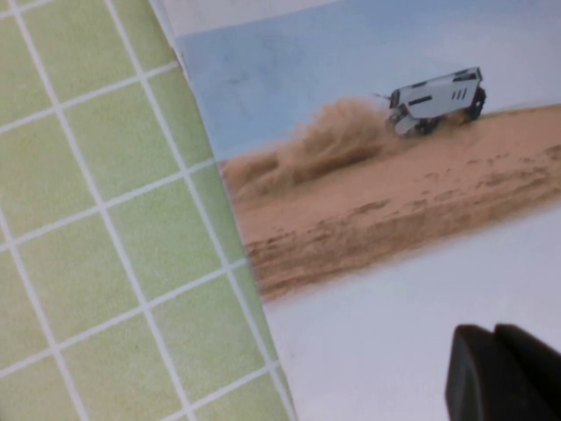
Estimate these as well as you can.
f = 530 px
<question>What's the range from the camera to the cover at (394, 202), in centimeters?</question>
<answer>25.0 centimeters</answer>
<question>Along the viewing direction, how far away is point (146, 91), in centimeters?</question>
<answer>24.5 centimeters</answer>
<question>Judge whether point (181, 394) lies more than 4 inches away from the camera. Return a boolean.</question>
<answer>true</answer>
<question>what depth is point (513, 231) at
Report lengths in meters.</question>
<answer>0.258 meters</answer>
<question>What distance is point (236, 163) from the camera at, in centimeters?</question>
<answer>24.4 centimeters</answer>
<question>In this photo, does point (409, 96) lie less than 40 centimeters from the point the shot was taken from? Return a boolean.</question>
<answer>true</answer>
